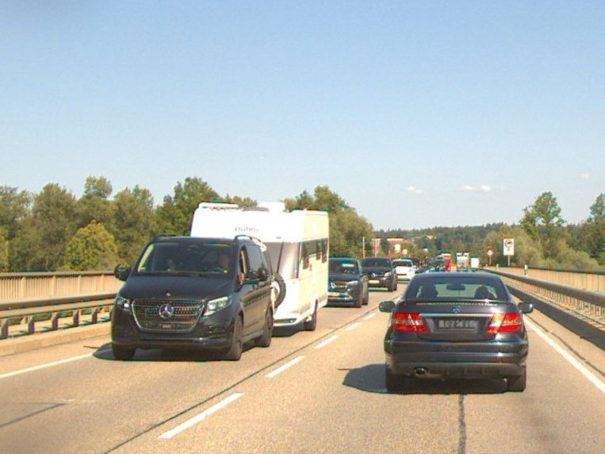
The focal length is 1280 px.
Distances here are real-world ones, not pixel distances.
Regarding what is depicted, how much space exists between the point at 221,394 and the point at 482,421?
388cm

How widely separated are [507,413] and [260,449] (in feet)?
10.3

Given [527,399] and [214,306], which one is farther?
[214,306]

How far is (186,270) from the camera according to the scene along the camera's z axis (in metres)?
20.6

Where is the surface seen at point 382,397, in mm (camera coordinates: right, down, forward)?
(870, 1781, 14040)

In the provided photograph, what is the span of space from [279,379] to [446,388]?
233cm

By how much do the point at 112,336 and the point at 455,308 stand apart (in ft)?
39.3

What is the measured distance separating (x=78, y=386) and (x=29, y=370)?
102 inches

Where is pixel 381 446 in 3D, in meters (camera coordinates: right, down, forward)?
(0.63, 1.68, 10.26)

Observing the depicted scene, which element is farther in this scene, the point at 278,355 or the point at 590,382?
the point at 278,355

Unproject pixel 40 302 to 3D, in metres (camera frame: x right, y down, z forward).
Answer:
(-4.50, 1.26, 23.06)

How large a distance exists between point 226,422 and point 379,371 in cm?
555

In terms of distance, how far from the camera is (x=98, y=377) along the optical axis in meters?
16.7

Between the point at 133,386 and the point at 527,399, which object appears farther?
the point at 133,386

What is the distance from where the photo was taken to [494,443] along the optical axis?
34.2 ft

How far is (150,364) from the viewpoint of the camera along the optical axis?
1877 cm

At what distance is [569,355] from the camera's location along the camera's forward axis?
1916 cm

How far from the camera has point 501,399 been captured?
531 inches

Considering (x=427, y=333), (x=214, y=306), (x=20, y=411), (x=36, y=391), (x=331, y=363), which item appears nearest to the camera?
(x=20, y=411)

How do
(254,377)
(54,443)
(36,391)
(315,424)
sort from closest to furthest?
(54,443) < (315,424) < (36,391) < (254,377)

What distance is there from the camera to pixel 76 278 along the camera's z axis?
30360 millimetres

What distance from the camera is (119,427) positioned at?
11.8m

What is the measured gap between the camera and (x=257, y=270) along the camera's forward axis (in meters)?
21.2
